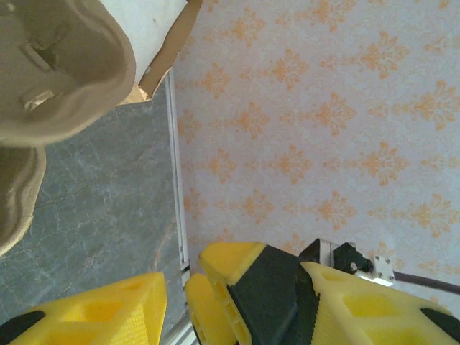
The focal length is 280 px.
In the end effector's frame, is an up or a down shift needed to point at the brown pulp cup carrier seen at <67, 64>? Up
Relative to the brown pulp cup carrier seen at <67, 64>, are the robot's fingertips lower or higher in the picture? Lower
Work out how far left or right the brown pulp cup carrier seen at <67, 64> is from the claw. 118mm left
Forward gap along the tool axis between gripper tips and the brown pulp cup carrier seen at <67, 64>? Approximately 145mm
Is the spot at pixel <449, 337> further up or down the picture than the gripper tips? Down
